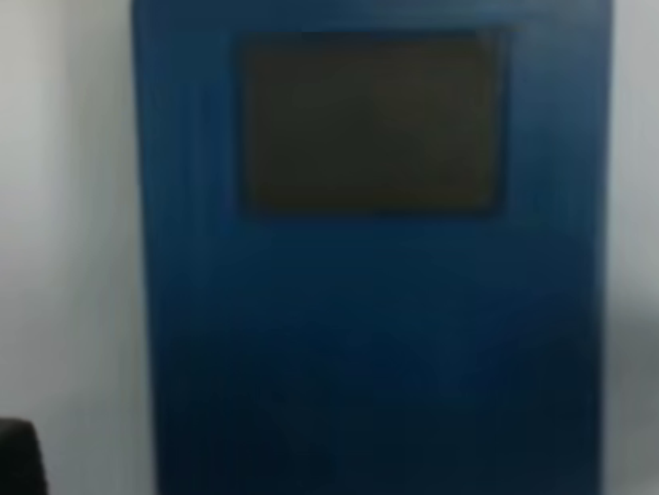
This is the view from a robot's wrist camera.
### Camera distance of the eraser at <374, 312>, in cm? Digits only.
14.2

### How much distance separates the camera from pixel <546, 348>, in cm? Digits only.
14.1

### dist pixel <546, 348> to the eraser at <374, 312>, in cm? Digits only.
2.6

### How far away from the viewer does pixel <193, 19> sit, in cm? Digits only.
14.1

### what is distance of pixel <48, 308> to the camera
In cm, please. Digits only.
16.0

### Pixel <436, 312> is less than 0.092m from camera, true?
No

